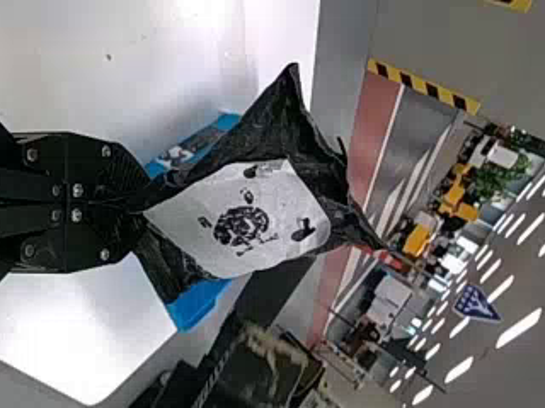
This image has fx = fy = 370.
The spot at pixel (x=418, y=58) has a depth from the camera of 2.334 m.
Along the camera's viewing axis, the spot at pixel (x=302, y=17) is 0.526 m out.
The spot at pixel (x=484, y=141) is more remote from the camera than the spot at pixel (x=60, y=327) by 8.433 m.
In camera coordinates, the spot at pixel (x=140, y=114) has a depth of 0.399 m.
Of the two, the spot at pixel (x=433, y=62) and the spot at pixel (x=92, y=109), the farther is the spot at pixel (x=433, y=62).
